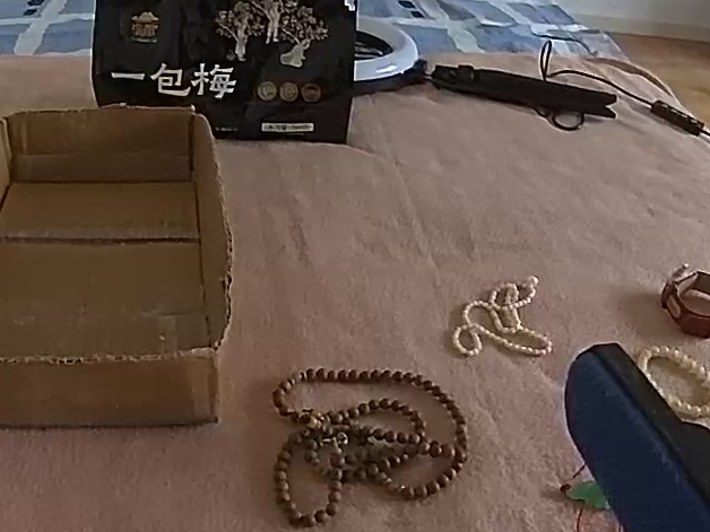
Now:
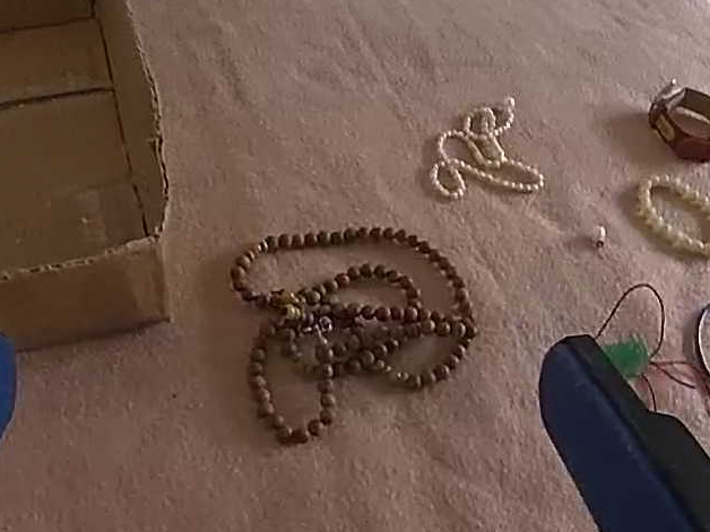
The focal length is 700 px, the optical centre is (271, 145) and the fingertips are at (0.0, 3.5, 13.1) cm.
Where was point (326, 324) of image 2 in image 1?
[343, 439]
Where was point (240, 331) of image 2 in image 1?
[273, 436]
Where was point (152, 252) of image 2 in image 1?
[210, 359]
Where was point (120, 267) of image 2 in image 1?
[183, 365]
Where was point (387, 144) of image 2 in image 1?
[421, 306]
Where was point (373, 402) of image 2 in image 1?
[372, 504]
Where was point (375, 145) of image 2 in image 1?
[411, 306]
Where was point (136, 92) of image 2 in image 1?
[216, 240]
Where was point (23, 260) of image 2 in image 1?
[107, 351]
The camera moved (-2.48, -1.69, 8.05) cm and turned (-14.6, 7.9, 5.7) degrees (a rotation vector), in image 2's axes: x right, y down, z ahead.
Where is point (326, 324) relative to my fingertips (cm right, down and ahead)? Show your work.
In image 1: (343, 439)
Lens distortion: too large to triangulate
Depth by eye ≈ 28.8 cm
Right of the camera ≈ 2.4 cm
Down from the camera ≈ 7.6 cm
Offset = (right, down, depth) − fingertips = (2.4, 7.6, 28.8) − (0.0, 3.5, 13.1) = (2.4, 4.1, 15.7) cm
Between the fingers? no
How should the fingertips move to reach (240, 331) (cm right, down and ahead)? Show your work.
In image 1: (273, 436)
Lens distortion: too large to triangulate
Depth by eye ≈ 29.7 cm
Right of the camera ≈ -1.3 cm
Down from the camera ≈ 8.1 cm
Offset = (right, down, depth) − fingertips = (-1.3, 8.1, 29.7) − (0.0, 3.5, 13.1) = (-1.3, 4.6, 16.6) cm
Between the fingers? no
